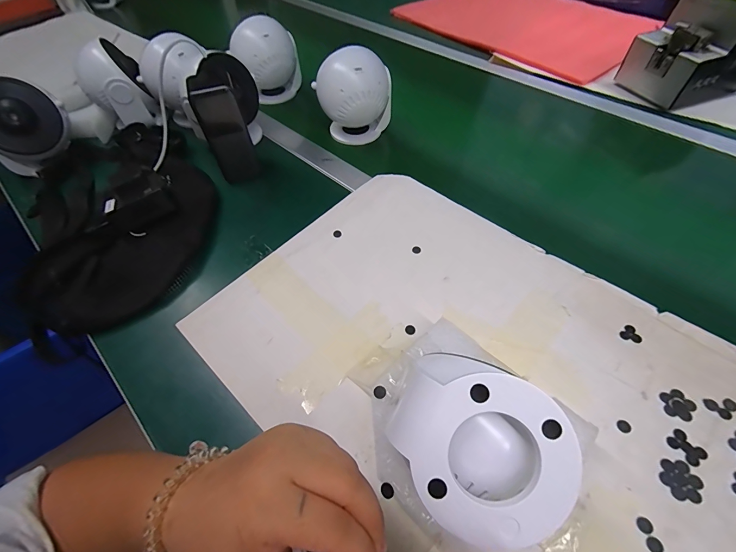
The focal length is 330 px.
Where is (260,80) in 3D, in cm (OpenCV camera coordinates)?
(-18.9, -34.4, 58.7)

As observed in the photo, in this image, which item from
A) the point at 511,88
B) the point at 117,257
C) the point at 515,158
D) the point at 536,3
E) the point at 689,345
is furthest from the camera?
the point at 515,158

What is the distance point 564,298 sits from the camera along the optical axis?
36.1 cm

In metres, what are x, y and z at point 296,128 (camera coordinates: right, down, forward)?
(-0.156, -0.323, 0.733)

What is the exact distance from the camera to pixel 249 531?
147 millimetres

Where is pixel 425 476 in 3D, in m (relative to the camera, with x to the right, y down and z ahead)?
(0.030, 0.106, 0.176)

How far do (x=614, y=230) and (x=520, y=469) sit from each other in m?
1.10

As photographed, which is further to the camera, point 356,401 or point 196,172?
point 196,172

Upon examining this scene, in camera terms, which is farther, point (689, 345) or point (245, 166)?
point (245, 166)

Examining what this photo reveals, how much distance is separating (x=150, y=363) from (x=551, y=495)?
35.3 centimetres

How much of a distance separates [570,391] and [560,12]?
0.99 m

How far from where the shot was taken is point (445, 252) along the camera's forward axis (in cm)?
40.7

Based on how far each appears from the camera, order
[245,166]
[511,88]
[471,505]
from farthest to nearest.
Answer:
[511,88] > [245,166] > [471,505]

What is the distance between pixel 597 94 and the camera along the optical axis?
631 millimetres

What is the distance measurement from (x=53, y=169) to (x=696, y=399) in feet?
2.79

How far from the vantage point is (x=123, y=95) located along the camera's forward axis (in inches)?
20.70

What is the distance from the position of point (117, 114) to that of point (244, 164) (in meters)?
0.27

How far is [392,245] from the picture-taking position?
1.369 feet

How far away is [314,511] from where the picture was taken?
0.495 ft

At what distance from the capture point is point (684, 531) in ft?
0.81

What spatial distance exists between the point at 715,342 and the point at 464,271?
242mm

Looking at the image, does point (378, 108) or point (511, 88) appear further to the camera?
point (511, 88)

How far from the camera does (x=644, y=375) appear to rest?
313 millimetres
